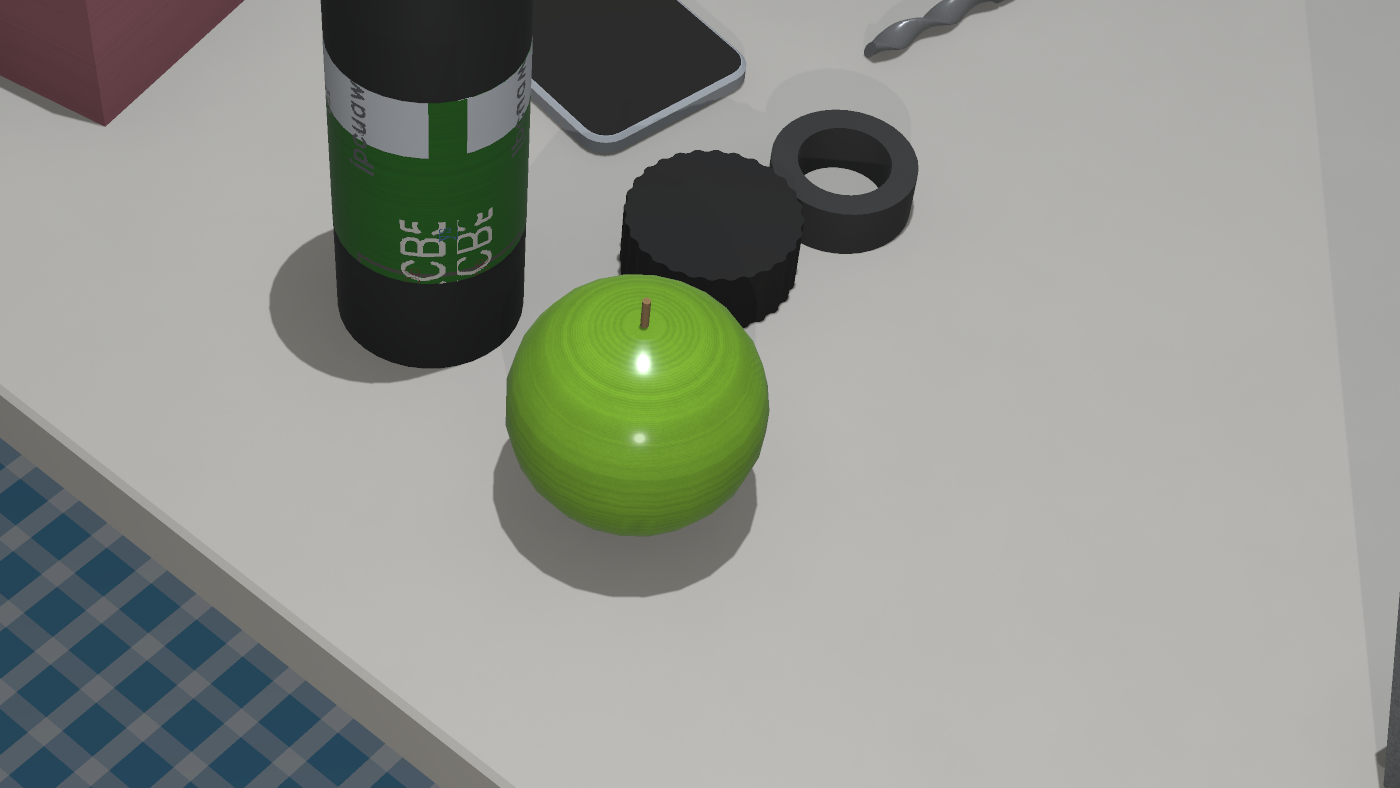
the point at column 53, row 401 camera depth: 0.733 metres
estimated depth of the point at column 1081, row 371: 0.775 metres
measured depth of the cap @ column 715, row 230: 0.768 metres
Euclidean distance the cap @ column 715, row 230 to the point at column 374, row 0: 0.164 metres
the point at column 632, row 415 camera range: 0.666 metres
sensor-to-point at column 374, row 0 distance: 0.644 metres
